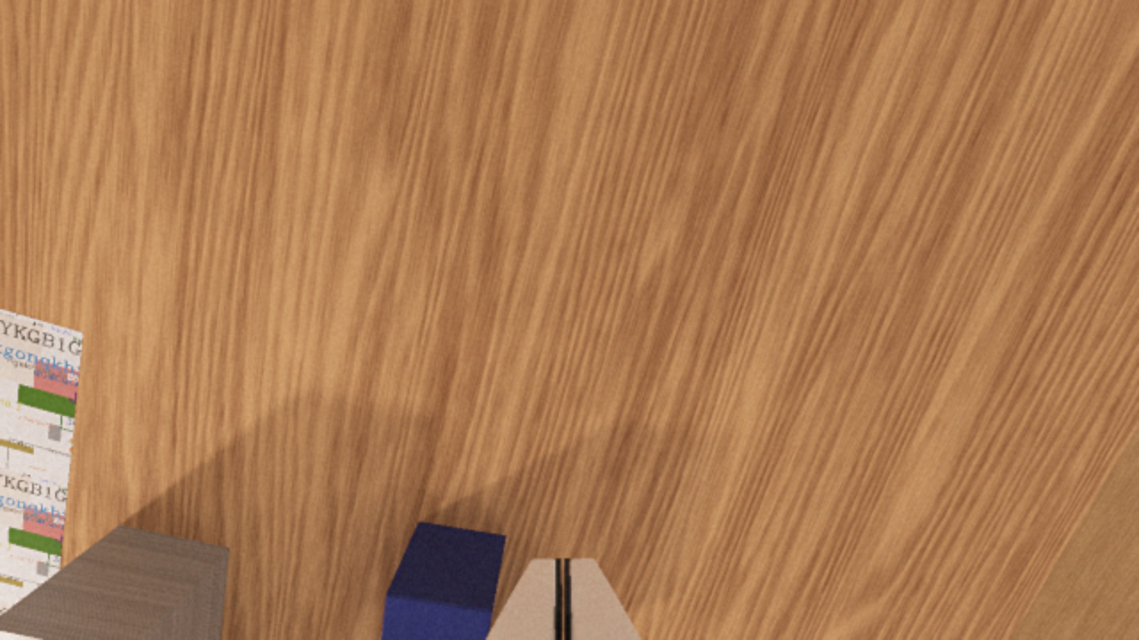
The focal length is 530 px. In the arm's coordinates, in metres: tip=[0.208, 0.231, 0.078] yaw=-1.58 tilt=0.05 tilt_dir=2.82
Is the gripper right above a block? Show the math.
Block: pixel (444, 585)
Spot straight below the gripper: (566, 386)
Gap right in the picture: about -0.055 m
Gap up in the picture: about -0.082 m
Picture right, in the arm's axes = (cos(yaw), sin(yaw)) = (cos(-1.58), sin(-1.58)) = (-0.009, -1.000)
Picture up, in the arm's axes = (-sin(yaw), cos(yaw)) = (1.000, -0.009)
Move = gap right * picture right + gap up * picture up = -0.055 * (-0.009, -1.000) + (-0.082) * (1.000, -0.009) = (-0.082, 0.056) m
New position = tip + move = (0.208, 0.231) + (-0.082, 0.056) = (0.126, 0.287) m
Length of the move = sqrt((-0.082)^2 + 0.056^2) = 0.099 m
Lined up (within 0.02 m)? 0.099 >= 0.02, so no
